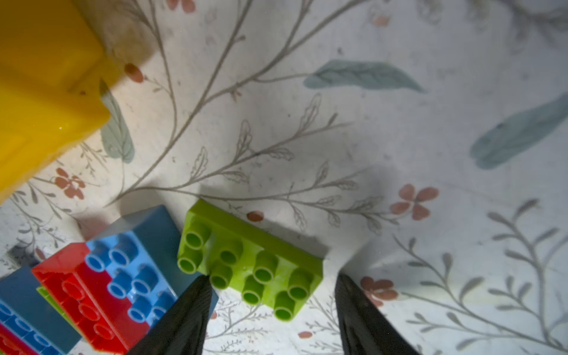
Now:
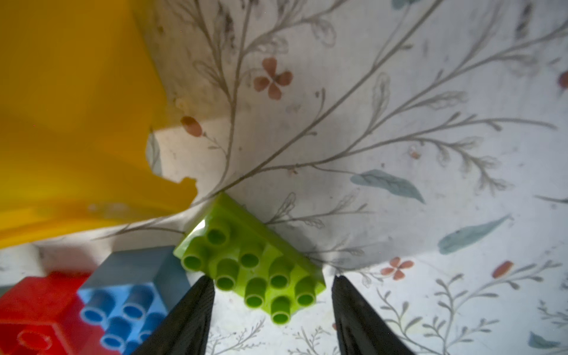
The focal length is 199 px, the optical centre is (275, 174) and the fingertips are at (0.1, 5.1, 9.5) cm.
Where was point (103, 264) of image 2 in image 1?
[111, 225]
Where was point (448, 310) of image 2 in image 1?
[530, 265]
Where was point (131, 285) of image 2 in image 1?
[117, 233]
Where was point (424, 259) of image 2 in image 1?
[455, 182]
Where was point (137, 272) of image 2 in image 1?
[126, 225]
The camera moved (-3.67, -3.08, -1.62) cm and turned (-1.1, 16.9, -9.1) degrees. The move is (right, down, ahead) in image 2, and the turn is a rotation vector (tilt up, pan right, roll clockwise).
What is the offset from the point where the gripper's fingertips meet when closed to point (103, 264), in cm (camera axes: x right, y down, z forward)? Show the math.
Match in image 1: (111, 225)
Lens distortion: small
Corrected for the turn = (111, 225) rotated by (1.1, -16.9, 9.1) degrees = (-33, 198)
Shift in x = -33 - 103 = -136 px
Pixels from centre = -33 - 275 = -308 px
Depth = (focal length * move right - pixels from centre * move ahead) / shift = (199 * (-3.67) - (-308) * (-1.62)) / (-136) = (-730.33 - 498.96) / (-136) = -1229.29 / (-136) = 9.0 cm
Right of the camera ≈ -7.8 cm
Down from the camera ≈ 3.9 cm
From the fingertips = (right, down, depth) - fingertips = (-7.8, 3.9, 9.0) - (0.1, 5.1, 9.5) = (-7.9, -1.2, -0.5) cm
Between the fingers? no
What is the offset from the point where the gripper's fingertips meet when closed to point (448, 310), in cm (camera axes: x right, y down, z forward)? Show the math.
Match in image 1: (530, 265)
Lens distortion: small
Corrected for the turn = (530, 265) rotated by (1.1, -16.9, 9.1) degrees = (402, 265)
Shift in x = 402 - 448 = -46 px
Pixels from centre = 402 - 275 = 127 px
Depth = (focal length * move right - pixels from centre * move ahead) / shift = (199 * (-3.67) - 127 * (-1.62)) / (-46) = (-730.33 - (-205.74)) / (-46) = -524.59 / (-46) = 11.4 cm
Right of the camera ≈ 10.0 cm
Down from the camera ≈ 7.3 cm
From the fingertips = (right, down, depth) - fingertips = (10.0, 7.3, 11.4) - (0.1, 5.1, 9.5) = (9.9, 2.2, 1.9) cm
Between the fingers? no
